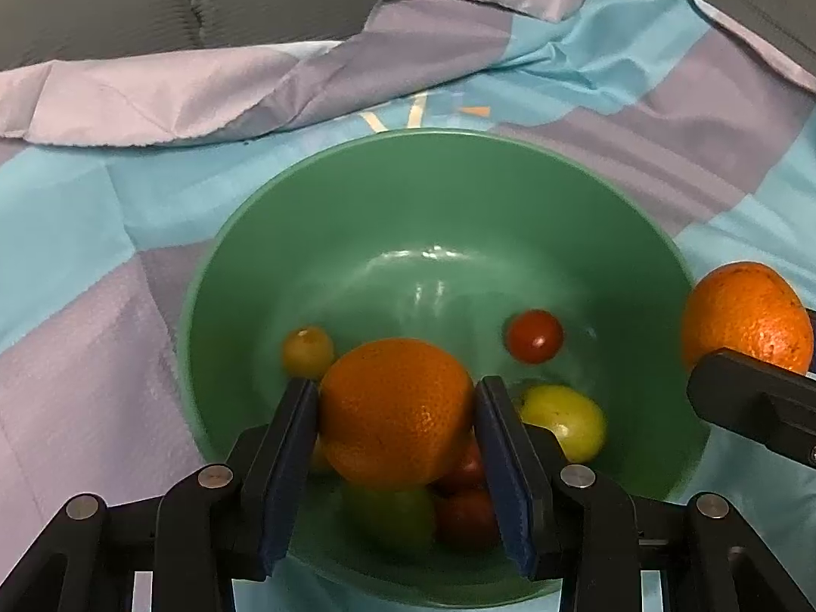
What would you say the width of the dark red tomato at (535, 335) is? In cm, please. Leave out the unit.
2.9
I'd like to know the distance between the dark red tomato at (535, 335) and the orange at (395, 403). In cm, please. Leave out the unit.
12.7
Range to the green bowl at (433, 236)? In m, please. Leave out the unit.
0.254
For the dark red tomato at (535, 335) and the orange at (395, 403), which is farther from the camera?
dark red tomato
